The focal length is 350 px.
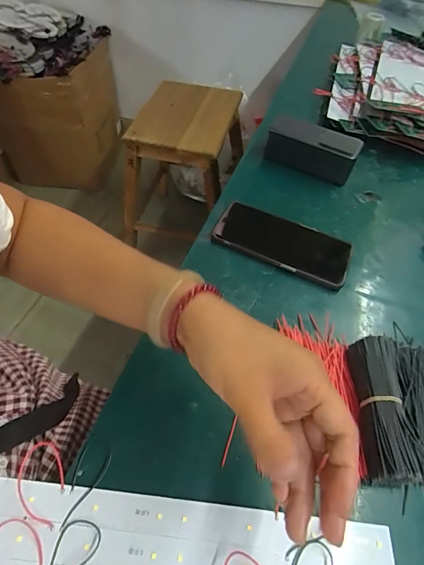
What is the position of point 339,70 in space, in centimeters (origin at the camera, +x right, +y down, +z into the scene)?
(24.1, -40.1, 65.5)

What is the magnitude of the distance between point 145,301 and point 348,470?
0.553 ft

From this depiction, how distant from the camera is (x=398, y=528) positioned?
28.2 centimetres

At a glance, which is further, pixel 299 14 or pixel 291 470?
pixel 299 14

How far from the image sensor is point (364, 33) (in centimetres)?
74.2

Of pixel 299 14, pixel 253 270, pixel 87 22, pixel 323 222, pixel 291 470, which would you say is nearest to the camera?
pixel 291 470

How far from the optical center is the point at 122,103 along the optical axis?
5.009 ft

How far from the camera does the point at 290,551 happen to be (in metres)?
0.263

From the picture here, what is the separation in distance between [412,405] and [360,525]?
10.9cm

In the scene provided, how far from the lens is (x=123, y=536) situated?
260mm

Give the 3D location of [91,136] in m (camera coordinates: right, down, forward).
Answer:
(-0.466, -0.563, 1.325)

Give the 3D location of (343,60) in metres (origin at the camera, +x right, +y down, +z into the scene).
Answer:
(0.258, -0.436, 0.680)

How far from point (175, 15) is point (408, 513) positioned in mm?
1422

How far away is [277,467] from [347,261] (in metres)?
0.287

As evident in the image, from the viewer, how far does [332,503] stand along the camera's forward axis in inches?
7.86

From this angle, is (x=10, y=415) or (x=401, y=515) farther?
(x=10, y=415)

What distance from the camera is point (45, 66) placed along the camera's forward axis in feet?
3.779

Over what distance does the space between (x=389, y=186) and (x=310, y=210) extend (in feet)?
0.455

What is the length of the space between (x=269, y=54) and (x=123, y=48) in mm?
639

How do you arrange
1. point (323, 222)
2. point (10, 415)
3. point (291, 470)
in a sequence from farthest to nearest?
point (323, 222) > point (10, 415) > point (291, 470)

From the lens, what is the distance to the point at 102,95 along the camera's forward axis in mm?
1327

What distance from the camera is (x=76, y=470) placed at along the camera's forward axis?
28.1 cm

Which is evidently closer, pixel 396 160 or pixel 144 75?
pixel 396 160
